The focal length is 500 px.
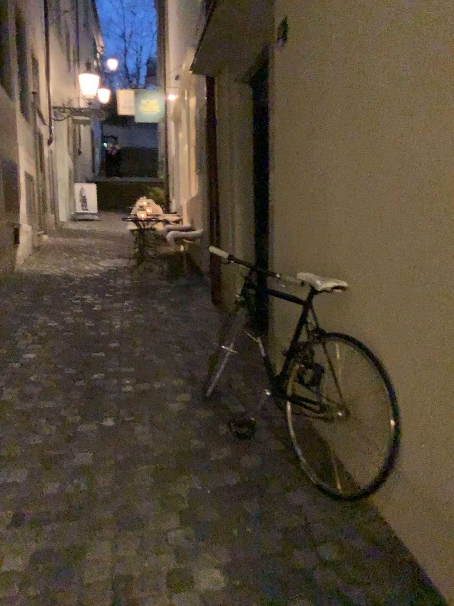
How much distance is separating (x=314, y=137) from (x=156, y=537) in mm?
1954

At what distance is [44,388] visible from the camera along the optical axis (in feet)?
10.1

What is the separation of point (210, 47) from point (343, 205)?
8.47 ft

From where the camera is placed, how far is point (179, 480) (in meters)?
2.17

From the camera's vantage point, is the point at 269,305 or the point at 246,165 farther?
the point at 246,165

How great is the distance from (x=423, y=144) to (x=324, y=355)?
42.6 inches

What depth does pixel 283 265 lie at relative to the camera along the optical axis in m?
3.15

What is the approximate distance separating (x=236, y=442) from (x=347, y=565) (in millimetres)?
886

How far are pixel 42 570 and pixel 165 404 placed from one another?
4.24 ft

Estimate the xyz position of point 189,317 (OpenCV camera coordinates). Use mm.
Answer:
(-351, 199, 4723)

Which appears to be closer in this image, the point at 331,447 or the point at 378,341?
the point at 378,341

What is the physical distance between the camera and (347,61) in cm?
208

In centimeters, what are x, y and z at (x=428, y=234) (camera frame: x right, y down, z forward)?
(63, -19, 154)

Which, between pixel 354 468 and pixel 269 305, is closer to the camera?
pixel 354 468

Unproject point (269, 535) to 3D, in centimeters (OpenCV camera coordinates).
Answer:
(16, 88, 183)

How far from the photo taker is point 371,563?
66.0 inches

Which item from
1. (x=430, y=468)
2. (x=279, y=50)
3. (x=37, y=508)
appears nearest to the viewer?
(x=430, y=468)

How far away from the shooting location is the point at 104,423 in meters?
2.67

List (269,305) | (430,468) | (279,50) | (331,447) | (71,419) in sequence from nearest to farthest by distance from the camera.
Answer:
(430,468) → (331,447) → (71,419) → (279,50) → (269,305)

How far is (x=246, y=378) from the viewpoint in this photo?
3.25 metres

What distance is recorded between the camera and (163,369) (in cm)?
344

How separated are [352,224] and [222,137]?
2621mm

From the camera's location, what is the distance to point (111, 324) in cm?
445
